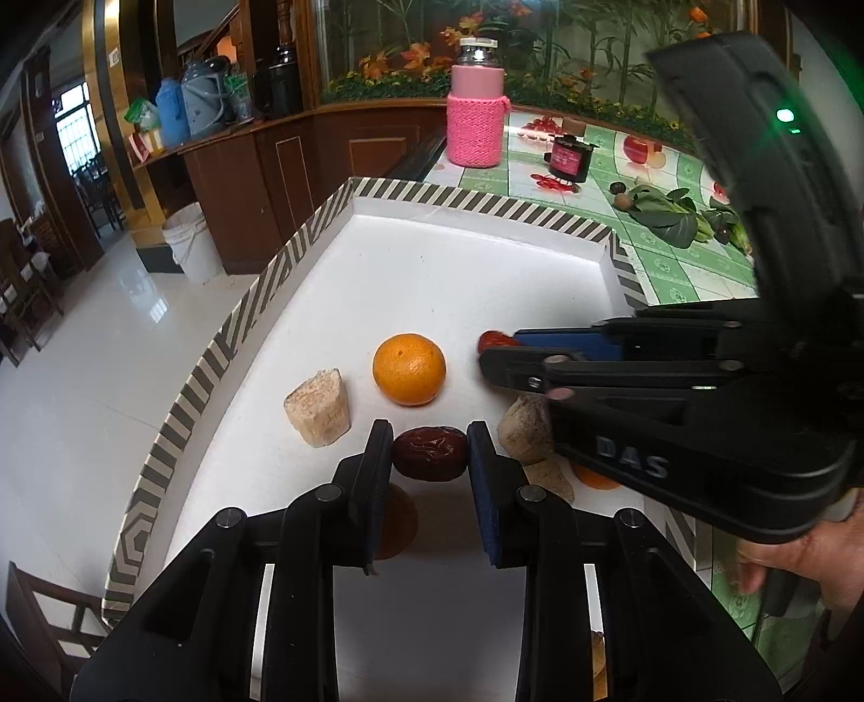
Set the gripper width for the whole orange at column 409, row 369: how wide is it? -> 3.2 centimeters
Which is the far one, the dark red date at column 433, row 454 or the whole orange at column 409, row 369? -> The whole orange
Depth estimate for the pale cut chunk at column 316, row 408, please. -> 13.4 centimeters
